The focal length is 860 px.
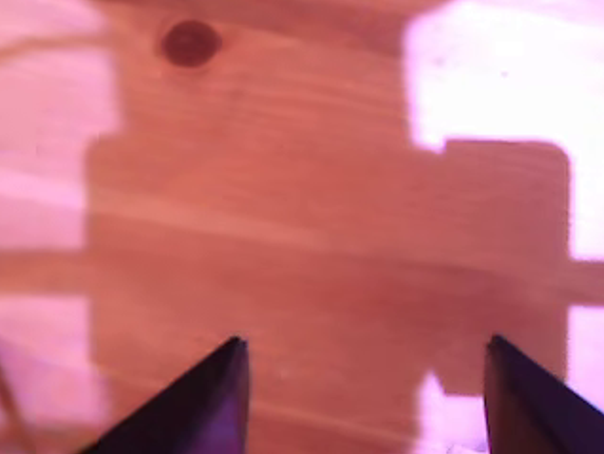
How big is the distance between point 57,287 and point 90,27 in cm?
6.7

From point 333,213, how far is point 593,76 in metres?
0.071

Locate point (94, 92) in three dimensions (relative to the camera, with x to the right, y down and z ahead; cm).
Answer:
(-5.2, -3.4, 21.6)

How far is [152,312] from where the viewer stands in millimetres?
225

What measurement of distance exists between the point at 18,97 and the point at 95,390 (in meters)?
0.078

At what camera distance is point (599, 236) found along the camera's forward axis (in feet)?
0.676

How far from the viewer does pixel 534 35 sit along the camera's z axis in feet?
0.655

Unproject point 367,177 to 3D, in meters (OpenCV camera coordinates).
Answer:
(0.016, -0.012, 0.211)

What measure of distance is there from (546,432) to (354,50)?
0.126m

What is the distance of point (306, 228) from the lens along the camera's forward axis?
8.48 inches

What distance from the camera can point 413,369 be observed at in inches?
8.59

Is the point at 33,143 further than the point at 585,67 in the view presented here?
Yes

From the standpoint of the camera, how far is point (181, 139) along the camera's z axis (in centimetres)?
21.6

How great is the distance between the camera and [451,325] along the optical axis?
21.5cm

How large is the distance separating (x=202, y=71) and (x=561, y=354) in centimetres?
11.3

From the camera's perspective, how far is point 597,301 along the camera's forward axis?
20.9cm

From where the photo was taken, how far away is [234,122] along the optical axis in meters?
0.213

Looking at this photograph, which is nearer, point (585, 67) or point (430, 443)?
point (585, 67)

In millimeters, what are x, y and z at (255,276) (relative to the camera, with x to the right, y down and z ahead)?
(-12, 12, 219)

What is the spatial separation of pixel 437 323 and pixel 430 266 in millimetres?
15
